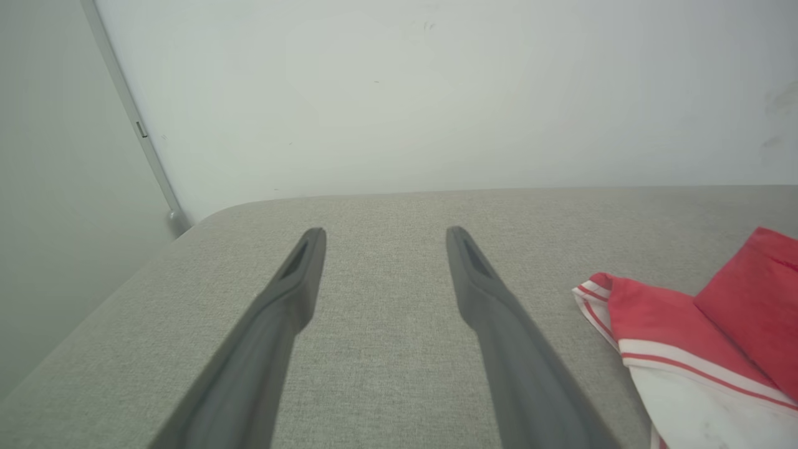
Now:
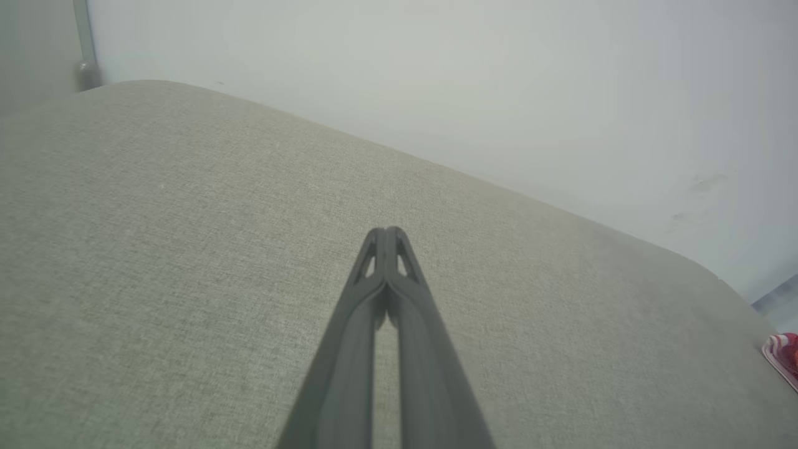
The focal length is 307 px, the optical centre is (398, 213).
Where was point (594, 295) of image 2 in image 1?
[687, 268]
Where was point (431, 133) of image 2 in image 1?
[464, 163]
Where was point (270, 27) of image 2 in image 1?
[300, 131]
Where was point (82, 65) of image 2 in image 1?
[171, 214]
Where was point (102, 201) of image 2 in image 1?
[215, 321]
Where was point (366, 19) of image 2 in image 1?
[372, 93]
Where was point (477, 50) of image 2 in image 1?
[477, 76]
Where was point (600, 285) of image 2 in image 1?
[692, 255]
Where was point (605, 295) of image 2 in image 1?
[701, 264]
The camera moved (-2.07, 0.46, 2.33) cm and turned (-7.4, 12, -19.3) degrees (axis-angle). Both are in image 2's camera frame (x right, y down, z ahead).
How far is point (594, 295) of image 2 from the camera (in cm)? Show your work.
Match in image 1: (687, 268)
Lens distortion: too large to triangulate
Depth by eye: about 32.9 cm
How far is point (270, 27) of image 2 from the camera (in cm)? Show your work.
Match in image 1: (300, 131)
Lens distortion: small
Without the rotation = (300, 131) rotated by (7.4, -12, 19.3) degrees = (263, 34)
Parallax in x = 263 - 270 = -7 px, too small to triangulate
Depth by eye: about 58.6 cm
